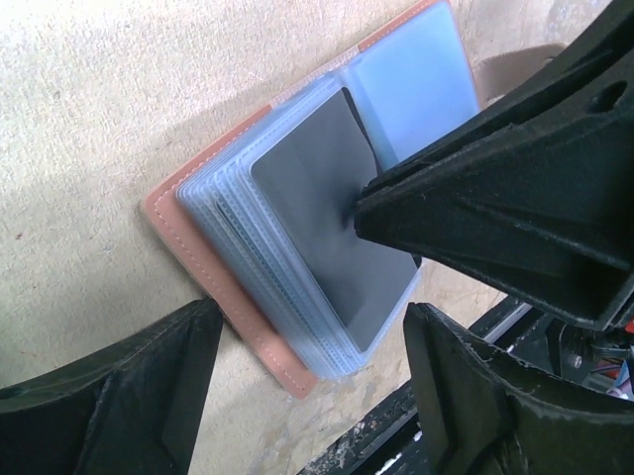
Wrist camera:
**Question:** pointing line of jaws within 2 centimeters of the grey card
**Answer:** No.

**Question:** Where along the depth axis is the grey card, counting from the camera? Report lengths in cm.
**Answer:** 14.0 centimeters.

